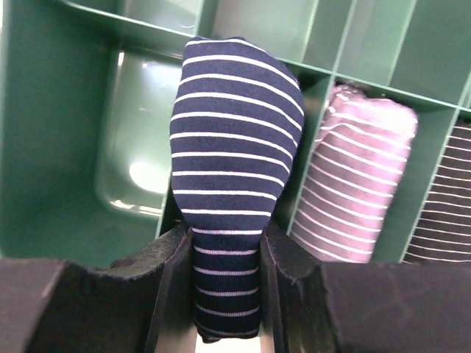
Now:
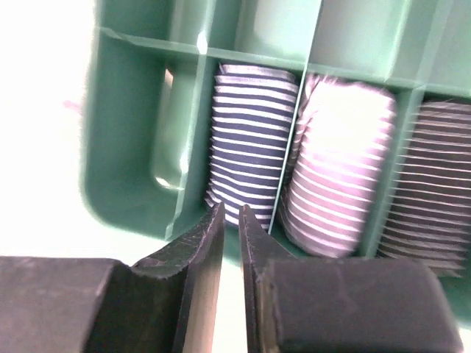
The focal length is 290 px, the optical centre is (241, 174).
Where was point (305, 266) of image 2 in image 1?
on the gripper
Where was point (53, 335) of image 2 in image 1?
on the gripper
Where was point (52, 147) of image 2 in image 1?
out of view
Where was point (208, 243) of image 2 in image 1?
on the gripper
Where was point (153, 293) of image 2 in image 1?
on the gripper
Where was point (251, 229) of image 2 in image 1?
on the gripper
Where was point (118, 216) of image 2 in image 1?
hidden
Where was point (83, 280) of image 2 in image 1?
on the gripper
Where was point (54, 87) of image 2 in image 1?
out of view
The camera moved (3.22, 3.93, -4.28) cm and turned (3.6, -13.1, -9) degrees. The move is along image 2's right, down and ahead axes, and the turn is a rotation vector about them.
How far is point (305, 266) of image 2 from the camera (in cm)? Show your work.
In image 1: it moves with the camera, so can't triangulate
Depth ≈ 3.4 cm
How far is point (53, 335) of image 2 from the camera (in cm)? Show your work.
In image 1: it moves with the camera, so can't triangulate
Depth ≈ 2.9 cm
